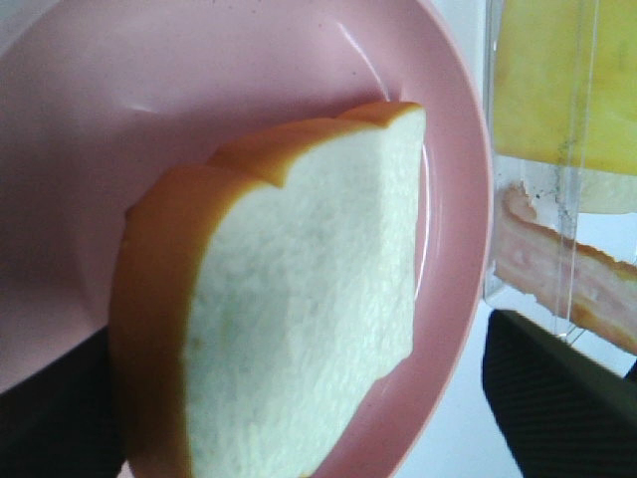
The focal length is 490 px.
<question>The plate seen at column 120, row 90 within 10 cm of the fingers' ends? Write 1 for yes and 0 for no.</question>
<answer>1</answer>
